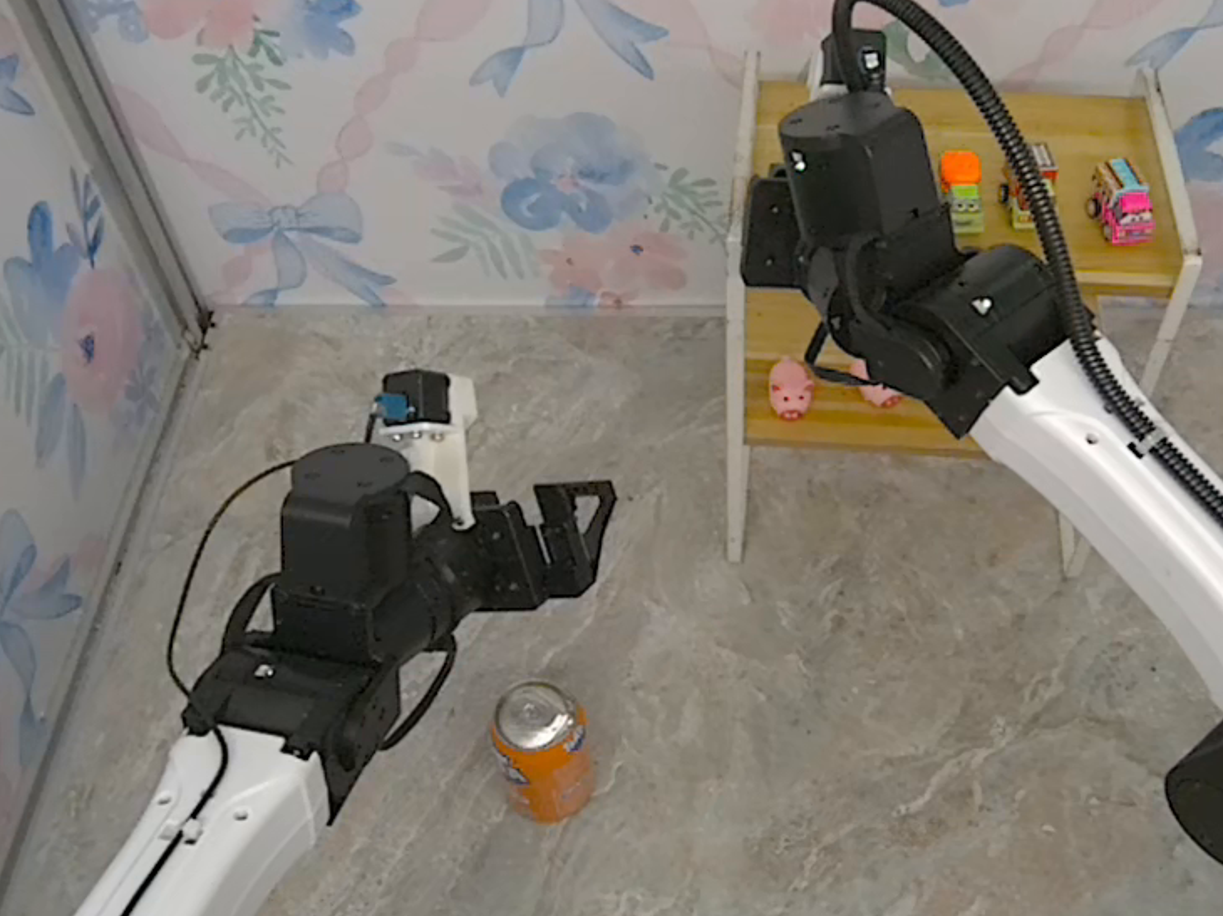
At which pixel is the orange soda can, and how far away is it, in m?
(540, 735), 0.832 m
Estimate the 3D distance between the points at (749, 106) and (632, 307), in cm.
42.2
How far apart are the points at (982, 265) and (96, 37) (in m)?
0.809
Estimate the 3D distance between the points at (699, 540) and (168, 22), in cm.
60.9
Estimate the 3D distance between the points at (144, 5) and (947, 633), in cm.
82.4
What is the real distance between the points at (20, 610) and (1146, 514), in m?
0.858
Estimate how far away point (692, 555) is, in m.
1.058
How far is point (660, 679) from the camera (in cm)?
98.5
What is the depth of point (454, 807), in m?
0.922
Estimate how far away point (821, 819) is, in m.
0.917
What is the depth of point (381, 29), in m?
1.035
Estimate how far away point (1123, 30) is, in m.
1.034
